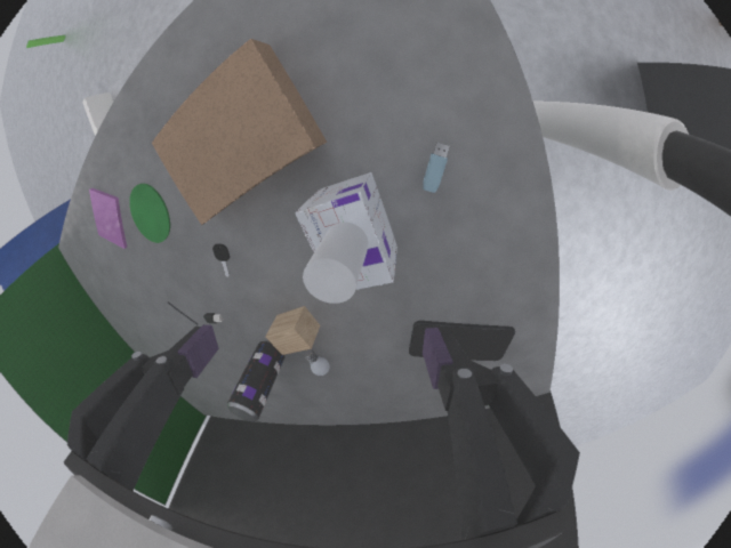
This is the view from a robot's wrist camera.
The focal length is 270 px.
- less depth (the USB stick at (435, 168) vs the key at (222, 256)): USB stick
- the block at (294, 331) range from camera (cm): 33.5
- closer one (the bulb at (316, 363), the cylinder at (337, 264)): cylinder
